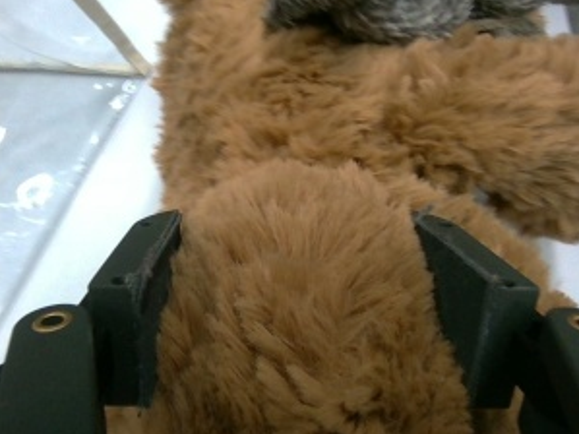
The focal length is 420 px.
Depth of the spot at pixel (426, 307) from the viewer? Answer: 3.3 in
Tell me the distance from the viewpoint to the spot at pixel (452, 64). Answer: 4.8 in
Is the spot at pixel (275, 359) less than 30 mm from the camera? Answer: nope
